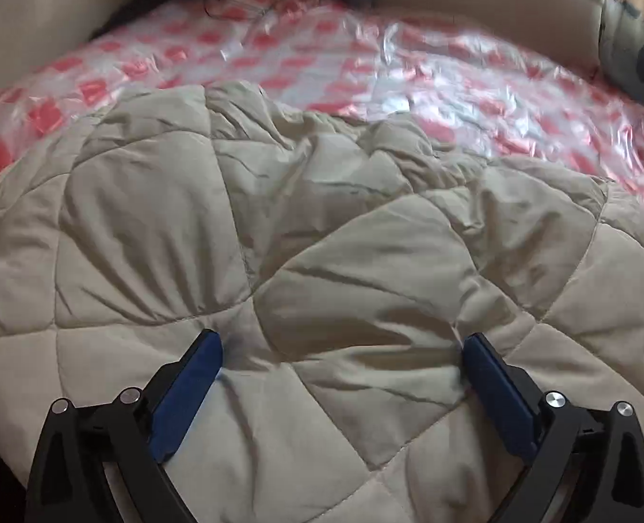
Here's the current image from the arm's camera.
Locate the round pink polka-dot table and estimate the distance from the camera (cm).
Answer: Not in view
For this image, is the camera closer to pixel (376, 106) or not, when compared with pixel (166, 431)?
Answer: No
What depth would a depth sensor at the camera report for the red-and-white checked plastic sheet at (390, 67)? A rough figure will do.
Answer: 44 centimetres
